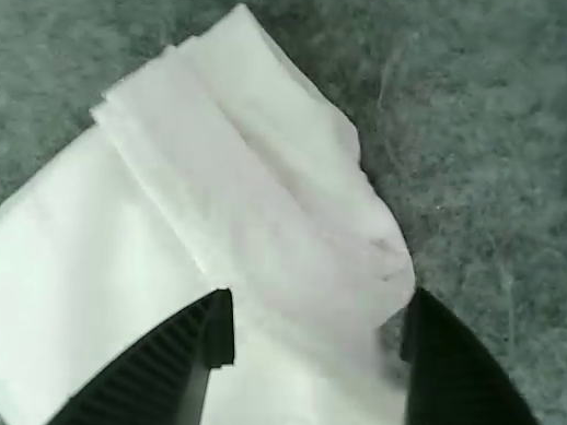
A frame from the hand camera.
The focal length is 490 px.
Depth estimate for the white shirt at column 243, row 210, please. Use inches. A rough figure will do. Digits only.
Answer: 7
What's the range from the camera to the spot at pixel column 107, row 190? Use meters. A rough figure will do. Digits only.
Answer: 0.18
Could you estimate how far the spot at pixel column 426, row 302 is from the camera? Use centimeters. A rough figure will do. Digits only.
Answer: 12
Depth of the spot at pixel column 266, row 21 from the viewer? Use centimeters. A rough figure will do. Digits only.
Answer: 18
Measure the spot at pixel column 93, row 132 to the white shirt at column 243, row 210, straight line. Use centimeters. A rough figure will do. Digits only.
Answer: 6
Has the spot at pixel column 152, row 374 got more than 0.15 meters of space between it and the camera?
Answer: no
